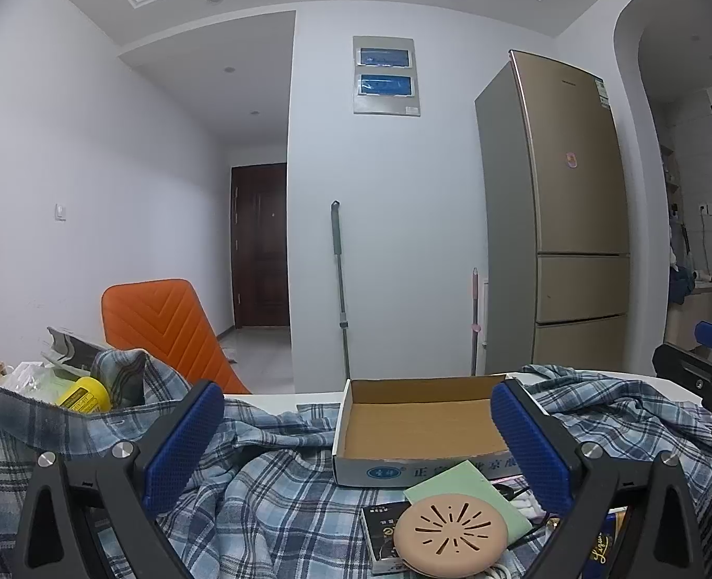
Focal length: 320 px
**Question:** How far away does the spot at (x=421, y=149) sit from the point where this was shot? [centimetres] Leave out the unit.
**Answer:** 141.6

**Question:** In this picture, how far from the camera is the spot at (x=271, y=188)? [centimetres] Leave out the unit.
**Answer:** 390.8

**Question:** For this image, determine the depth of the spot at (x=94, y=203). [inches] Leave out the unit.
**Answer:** 56.1

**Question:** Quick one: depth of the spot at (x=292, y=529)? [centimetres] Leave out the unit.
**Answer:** 21.2

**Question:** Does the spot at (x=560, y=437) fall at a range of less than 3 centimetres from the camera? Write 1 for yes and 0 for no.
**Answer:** 0

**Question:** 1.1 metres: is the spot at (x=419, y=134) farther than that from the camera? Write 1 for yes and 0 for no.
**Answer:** 1

